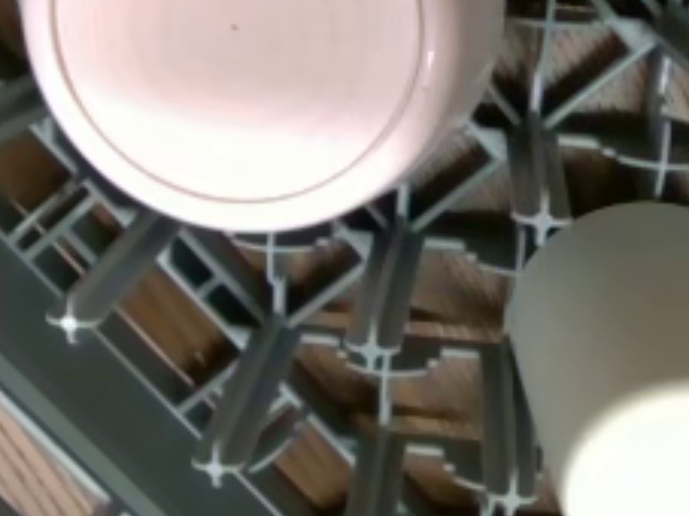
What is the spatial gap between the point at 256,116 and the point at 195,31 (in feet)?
0.073

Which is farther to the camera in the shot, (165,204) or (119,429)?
(119,429)

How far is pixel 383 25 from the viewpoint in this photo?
20.4 cm

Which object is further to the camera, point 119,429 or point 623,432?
point 119,429

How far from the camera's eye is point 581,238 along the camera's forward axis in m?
0.267

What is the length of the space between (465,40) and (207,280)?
0.145 meters

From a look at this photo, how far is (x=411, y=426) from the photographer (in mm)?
340

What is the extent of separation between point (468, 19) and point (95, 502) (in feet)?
0.603

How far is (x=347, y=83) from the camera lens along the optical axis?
0.211 metres

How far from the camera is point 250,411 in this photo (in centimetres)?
28.2

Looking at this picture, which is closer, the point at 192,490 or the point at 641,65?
the point at 641,65

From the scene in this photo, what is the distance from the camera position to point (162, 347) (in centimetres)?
34.5

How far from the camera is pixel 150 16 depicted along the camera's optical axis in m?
0.211

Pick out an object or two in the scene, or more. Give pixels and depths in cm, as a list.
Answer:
- white cup (669,408): 20.7 cm

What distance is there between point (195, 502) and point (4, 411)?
6.5cm

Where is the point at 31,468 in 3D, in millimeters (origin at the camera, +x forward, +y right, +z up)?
(300, -88, -59)

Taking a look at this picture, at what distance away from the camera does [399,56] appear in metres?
0.207

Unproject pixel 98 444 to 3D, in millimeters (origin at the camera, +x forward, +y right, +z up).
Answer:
(305, -71, -54)
